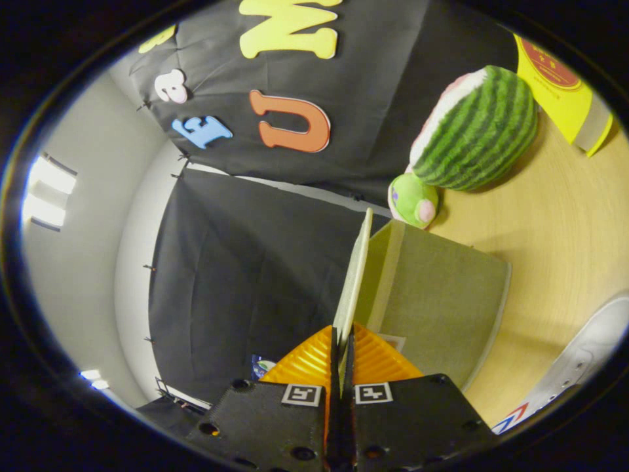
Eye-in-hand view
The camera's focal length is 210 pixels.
Report the depth value at the grey-green fabric storage box at (439,308). Give it in inches. Just the number. 5.7
Report the depth value at the watermelon-shaped plush at (479,131). Give it in inches. Just the number. 6.7
Report the depth value at the small green plush at (413,200). Give it in inches. Just the number. 15.7
Report the depth value at point (277,343). Give it in inches. Just the number. 37.1
